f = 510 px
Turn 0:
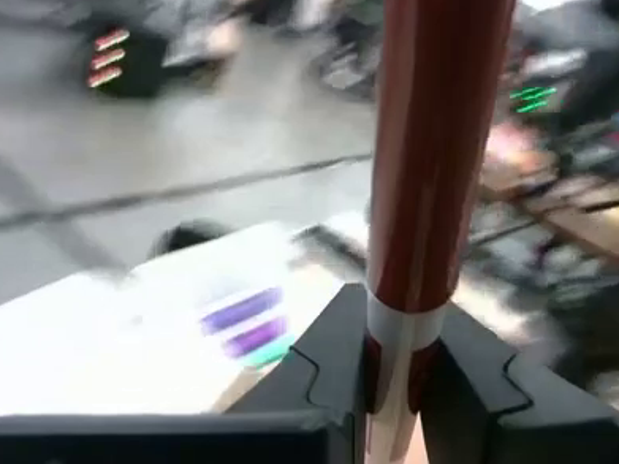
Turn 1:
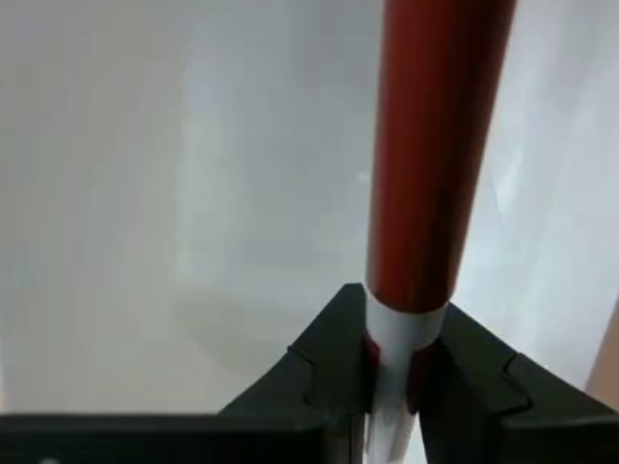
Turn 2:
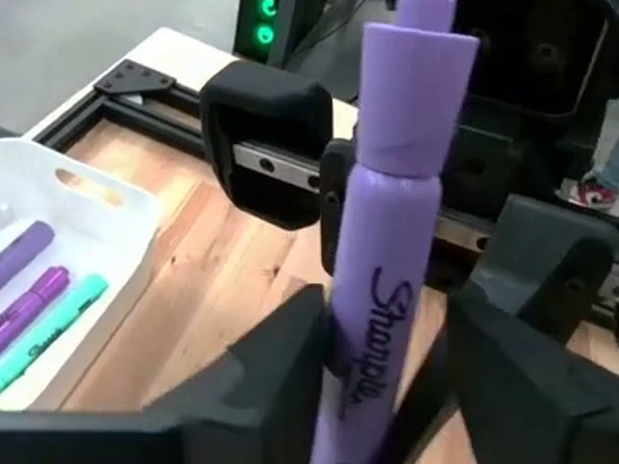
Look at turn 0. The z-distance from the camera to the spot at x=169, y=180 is 2595 millimetres.
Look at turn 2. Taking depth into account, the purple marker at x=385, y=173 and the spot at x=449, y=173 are 72 millimetres apart.
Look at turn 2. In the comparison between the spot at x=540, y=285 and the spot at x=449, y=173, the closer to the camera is the spot at x=540, y=285.
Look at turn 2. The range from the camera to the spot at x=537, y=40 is 127 millimetres.
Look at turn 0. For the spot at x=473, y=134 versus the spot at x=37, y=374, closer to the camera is the spot at x=473, y=134.
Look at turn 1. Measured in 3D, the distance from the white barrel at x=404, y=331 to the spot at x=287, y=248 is 111 millimetres.
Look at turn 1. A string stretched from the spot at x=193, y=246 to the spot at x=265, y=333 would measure 41 millimetres.
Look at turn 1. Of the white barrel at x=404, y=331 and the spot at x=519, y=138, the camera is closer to the white barrel at x=404, y=331.
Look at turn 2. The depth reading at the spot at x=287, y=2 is 1494 millimetres.
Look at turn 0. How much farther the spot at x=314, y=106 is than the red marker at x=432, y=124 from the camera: 4878 millimetres.
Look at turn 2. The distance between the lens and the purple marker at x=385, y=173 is 84 millimetres.
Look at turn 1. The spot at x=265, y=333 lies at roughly 191 millimetres from the camera.
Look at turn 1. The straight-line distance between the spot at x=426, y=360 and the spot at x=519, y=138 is 100 millimetres.
